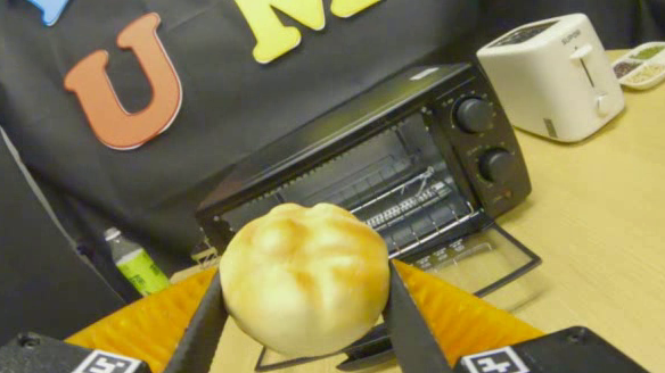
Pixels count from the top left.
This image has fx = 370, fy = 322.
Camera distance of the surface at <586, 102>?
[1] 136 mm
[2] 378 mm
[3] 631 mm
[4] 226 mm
[2]
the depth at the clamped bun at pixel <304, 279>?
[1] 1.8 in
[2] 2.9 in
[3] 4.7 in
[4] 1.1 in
[3]
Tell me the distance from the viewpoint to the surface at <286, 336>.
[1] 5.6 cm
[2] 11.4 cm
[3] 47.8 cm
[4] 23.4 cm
[2]
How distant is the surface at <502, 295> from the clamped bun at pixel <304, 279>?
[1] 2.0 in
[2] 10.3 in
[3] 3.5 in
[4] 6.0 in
[2]
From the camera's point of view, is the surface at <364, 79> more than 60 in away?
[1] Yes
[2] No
[2]
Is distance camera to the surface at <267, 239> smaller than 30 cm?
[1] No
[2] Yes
[2]
